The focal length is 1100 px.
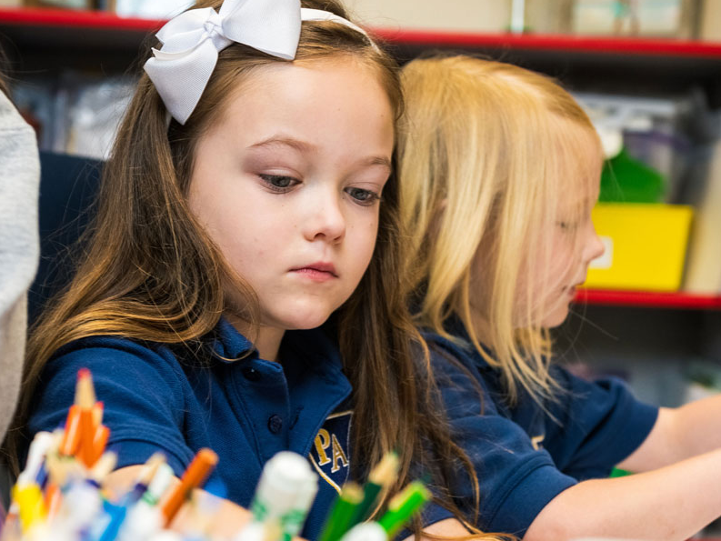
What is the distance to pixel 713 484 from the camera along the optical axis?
95 cm

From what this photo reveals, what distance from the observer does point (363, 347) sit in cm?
98

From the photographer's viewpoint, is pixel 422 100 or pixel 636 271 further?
pixel 636 271

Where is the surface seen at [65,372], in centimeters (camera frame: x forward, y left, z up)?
(75, 20, -7)

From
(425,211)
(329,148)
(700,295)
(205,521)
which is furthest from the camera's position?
(700,295)

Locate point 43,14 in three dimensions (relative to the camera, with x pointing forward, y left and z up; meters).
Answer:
(2.03, 0.59, 0.47)

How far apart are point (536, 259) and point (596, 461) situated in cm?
28

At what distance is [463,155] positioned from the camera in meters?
1.17

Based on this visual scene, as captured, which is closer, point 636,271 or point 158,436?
point 158,436

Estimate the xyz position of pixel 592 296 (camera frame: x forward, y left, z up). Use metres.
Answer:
(2.10, -0.44, -0.05)

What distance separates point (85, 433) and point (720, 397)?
100 centimetres

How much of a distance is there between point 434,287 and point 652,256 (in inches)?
42.5

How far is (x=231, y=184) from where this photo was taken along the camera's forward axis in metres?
0.85

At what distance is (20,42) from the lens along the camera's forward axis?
2214 mm

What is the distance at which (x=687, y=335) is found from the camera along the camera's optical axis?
2.40 metres

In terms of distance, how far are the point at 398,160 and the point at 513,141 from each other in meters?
0.18

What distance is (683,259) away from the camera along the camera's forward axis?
2.14 metres

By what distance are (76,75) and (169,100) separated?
142cm

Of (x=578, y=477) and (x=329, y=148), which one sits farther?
(x=578, y=477)

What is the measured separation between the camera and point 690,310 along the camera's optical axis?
7.89 feet

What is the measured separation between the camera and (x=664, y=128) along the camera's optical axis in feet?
7.10

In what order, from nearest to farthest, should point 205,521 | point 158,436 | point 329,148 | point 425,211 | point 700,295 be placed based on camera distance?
point 205,521
point 158,436
point 329,148
point 425,211
point 700,295

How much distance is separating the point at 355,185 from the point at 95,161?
1.11ft
